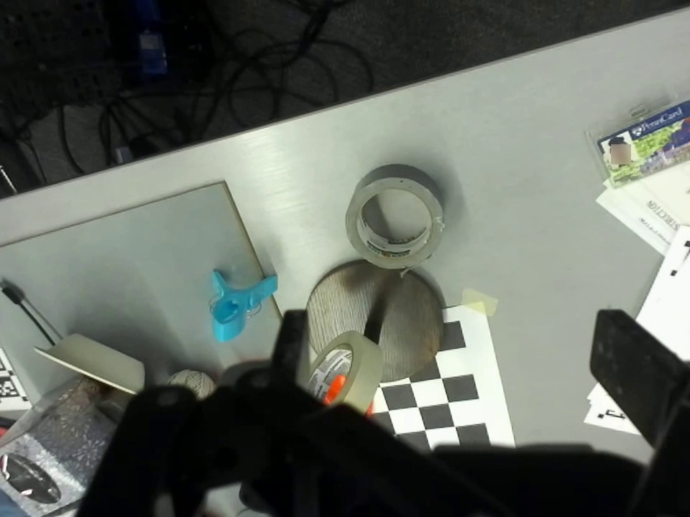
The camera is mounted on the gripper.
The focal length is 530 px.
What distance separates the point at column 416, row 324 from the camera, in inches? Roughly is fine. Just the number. 25
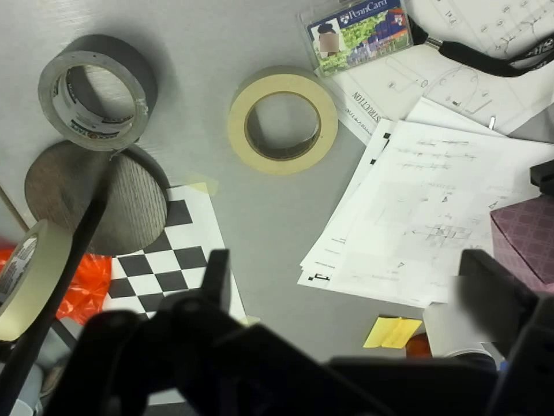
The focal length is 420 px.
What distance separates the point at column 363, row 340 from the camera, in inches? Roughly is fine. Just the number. 29
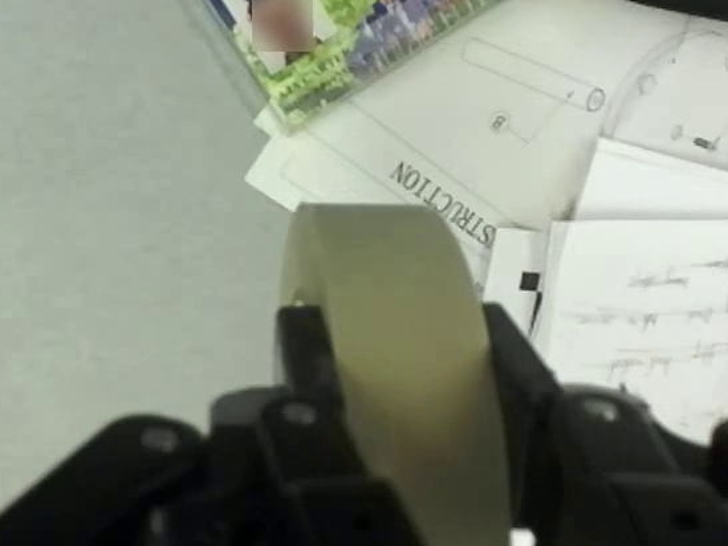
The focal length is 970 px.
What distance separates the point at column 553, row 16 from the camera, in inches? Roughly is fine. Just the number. 13
